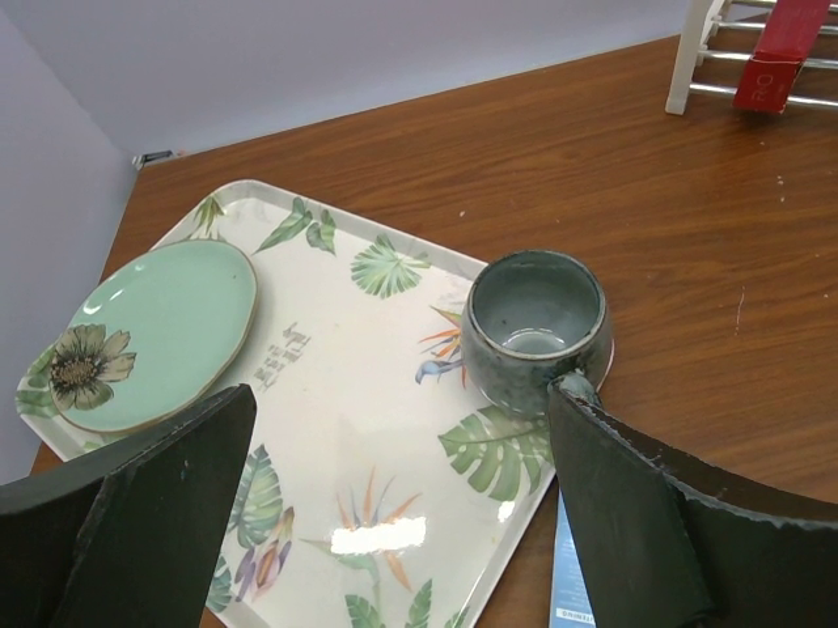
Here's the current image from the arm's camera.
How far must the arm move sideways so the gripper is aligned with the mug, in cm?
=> 9 cm to the right
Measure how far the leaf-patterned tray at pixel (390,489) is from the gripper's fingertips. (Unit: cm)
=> 22 cm
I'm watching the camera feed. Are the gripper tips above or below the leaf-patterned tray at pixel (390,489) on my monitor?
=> Above
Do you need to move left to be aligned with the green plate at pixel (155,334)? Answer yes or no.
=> Yes
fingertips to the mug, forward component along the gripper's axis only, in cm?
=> 16 cm
